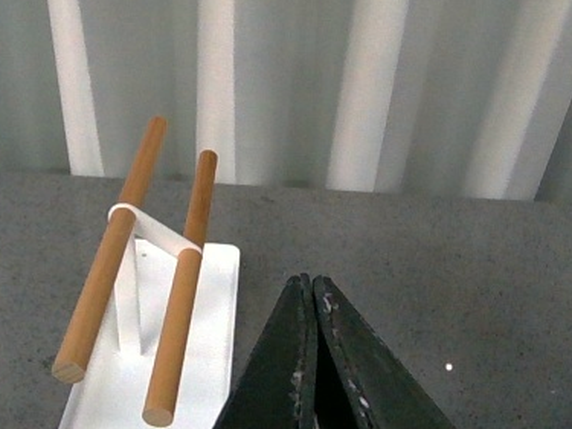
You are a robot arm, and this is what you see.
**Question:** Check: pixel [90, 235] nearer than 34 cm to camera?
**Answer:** No.

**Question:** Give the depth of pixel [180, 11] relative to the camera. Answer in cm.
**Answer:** 57.1

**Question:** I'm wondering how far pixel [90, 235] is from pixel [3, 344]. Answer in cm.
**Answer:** 14.1

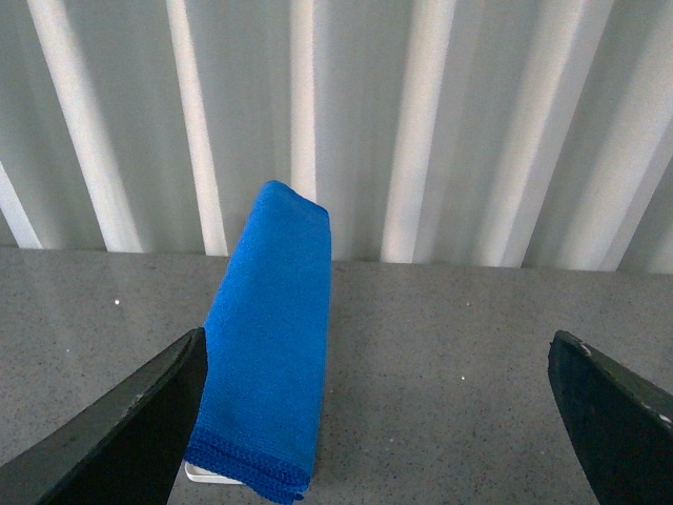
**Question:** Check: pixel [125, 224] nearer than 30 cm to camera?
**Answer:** No.

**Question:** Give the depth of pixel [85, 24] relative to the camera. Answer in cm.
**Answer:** 48.8

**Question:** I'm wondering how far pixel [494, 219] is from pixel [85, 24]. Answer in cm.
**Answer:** 60.1

